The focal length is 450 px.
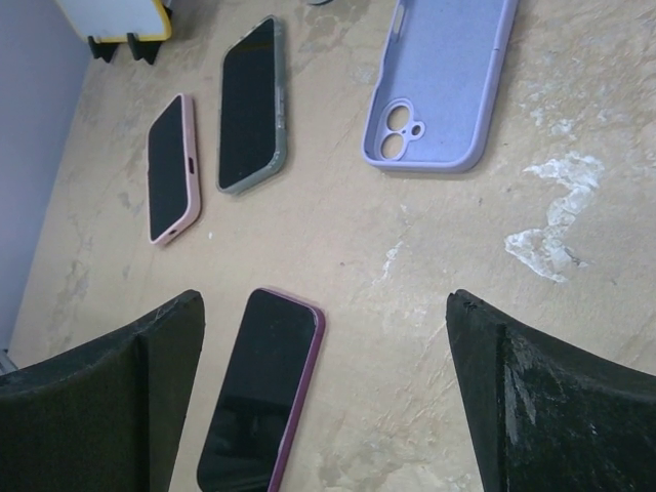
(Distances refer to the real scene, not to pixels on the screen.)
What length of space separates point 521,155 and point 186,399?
0.613 ft

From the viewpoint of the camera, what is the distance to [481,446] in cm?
11.6

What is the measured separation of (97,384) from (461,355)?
0.098 m

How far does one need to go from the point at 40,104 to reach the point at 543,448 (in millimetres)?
848

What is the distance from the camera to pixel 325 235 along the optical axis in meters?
0.295

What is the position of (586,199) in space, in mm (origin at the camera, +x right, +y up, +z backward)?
(114, 21, -195)

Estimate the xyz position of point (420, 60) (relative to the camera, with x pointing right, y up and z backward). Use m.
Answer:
(0.056, 0.111, -0.268)

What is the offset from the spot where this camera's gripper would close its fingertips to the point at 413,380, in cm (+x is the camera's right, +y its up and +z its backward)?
(4.5, -5.2, -8.0)

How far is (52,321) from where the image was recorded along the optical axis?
58.9cm

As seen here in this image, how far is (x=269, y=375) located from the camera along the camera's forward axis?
0.289 metres

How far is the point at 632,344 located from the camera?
172 mm

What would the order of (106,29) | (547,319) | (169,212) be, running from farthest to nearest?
(106,29) > (169,212) > (547,319)

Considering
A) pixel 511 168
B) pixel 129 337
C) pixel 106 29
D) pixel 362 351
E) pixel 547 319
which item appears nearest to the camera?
pixel 129 337

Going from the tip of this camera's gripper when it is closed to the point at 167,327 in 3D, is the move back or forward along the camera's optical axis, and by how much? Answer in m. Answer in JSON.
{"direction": "back", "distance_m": 0.034}

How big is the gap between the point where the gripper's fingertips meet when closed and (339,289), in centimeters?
12.7

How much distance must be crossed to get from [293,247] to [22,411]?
25.2 cm

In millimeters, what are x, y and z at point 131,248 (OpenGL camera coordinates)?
(-211, -3, -478)

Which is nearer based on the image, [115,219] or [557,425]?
[557,425]

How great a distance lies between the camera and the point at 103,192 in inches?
22.24

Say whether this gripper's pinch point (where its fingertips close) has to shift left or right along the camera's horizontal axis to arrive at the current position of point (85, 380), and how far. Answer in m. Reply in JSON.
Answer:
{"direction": "left", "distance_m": 0.041}

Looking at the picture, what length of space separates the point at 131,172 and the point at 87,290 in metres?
0.151

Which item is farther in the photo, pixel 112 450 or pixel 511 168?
pixel 511 168

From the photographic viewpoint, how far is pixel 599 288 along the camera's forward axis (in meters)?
0.184

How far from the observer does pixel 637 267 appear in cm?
17.7

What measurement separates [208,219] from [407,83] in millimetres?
209

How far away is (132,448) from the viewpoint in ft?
0.310

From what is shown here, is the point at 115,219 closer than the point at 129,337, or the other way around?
the point at 129,337
